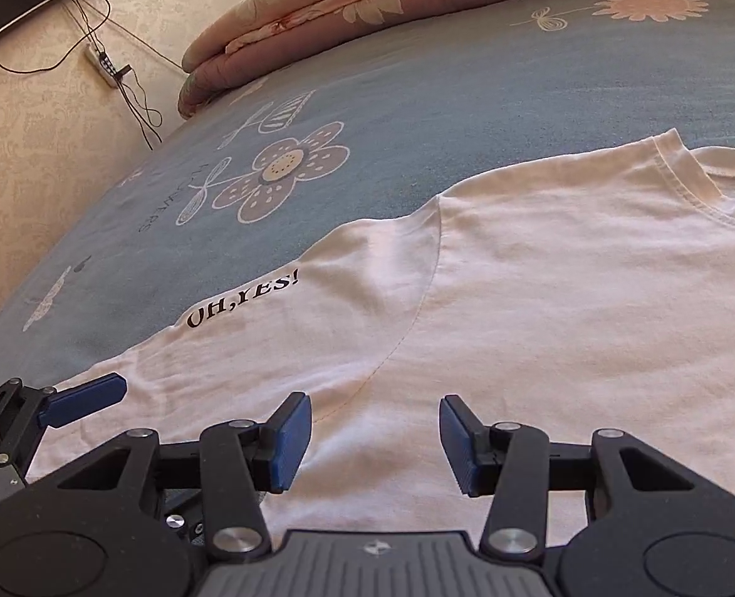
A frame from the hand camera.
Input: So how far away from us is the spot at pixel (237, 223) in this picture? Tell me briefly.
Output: Somewhere near 42.5 cm.
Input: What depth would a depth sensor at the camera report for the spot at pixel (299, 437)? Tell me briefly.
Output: Around 11.8 cm.
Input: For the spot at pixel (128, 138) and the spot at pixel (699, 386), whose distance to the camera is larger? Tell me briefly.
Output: Probably the spot at pixel (128, 138).
